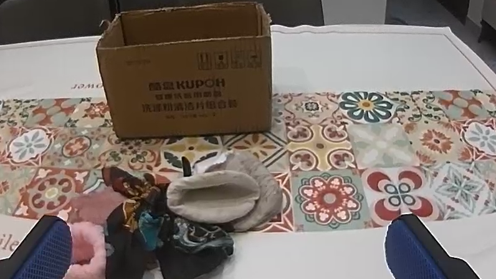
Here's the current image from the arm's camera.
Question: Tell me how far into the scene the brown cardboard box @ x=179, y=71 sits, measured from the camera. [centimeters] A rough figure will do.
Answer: 50 centimeters

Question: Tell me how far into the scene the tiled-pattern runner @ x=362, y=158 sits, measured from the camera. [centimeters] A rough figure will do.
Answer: 50 centimeters

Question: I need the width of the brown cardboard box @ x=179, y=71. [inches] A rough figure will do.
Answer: 9 inches

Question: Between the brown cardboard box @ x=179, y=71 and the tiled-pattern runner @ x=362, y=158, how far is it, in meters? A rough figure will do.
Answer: 0.27 meters

